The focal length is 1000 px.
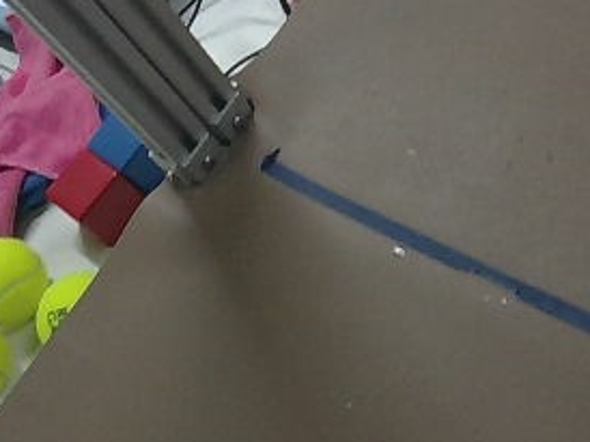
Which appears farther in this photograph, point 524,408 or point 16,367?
point 16,367

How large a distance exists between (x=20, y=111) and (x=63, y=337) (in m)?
0.28

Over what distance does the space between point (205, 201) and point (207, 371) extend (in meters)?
0.11

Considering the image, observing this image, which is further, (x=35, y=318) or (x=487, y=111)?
(x=35, y=318)

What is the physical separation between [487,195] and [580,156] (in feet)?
0.17

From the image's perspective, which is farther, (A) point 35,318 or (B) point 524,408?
(A) point 35,318

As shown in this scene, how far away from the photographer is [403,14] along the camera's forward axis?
628 mm

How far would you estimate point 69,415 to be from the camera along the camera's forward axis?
0.58 meters

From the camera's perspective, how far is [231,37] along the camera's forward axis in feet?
2.71

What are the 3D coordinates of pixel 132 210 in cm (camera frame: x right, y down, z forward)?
(-12.3, -0.8, 75.2)

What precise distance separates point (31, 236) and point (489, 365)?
434 mm

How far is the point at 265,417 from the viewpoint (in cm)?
53.4

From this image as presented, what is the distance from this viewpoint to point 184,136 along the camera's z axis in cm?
59.5

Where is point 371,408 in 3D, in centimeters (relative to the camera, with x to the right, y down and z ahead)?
(3.8, 9.5, 51.4)

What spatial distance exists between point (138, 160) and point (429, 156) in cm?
25.2

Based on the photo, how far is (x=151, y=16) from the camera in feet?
1.77

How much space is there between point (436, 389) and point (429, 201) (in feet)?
0.35

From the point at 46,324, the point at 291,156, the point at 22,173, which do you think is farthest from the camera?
the point at 22,173

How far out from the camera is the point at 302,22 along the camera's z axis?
66.0cm

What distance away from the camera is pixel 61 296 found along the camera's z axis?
687 millimetres

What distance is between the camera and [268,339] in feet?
1.83

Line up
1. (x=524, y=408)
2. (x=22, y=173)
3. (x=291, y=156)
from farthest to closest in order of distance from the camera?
(x=22, y=173), (x=291, y=156), (x=524, y=408)

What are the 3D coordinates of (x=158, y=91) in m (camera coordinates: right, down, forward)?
(-0.078, -0.074, 0.566)
